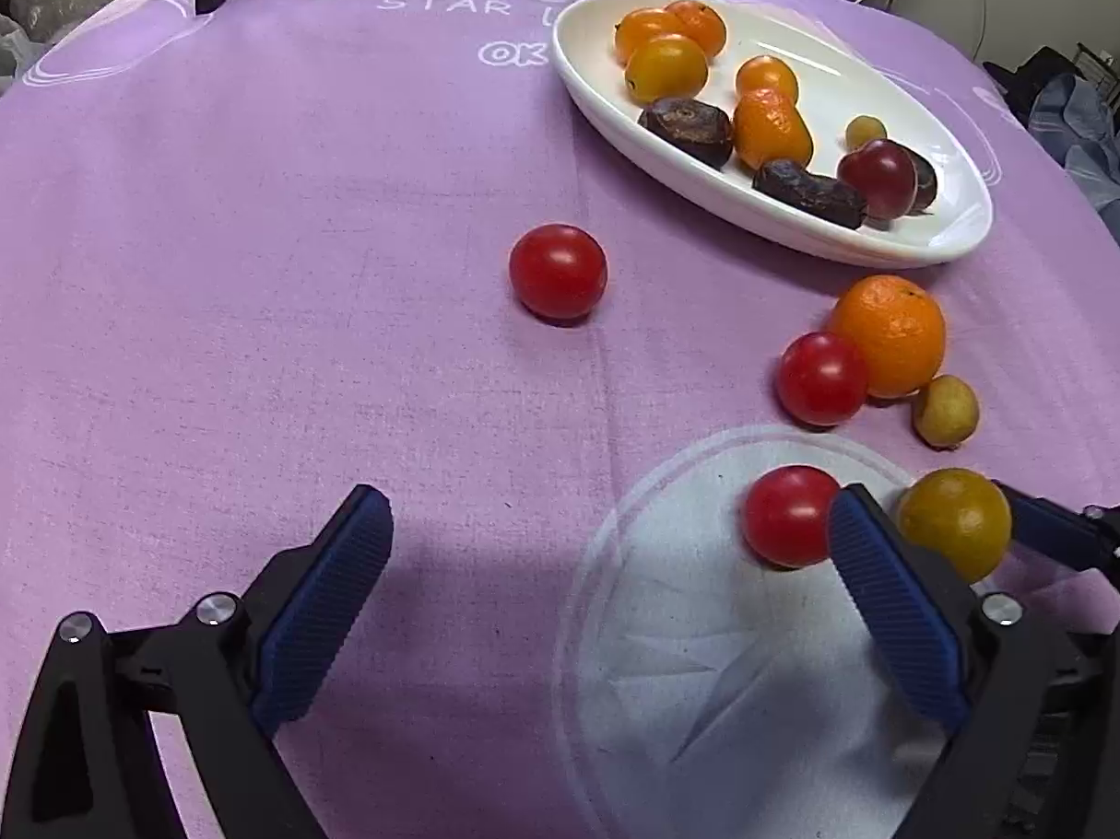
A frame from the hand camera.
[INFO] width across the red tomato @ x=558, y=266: 3 centimetres
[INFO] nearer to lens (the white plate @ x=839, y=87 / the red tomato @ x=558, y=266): the red tomato
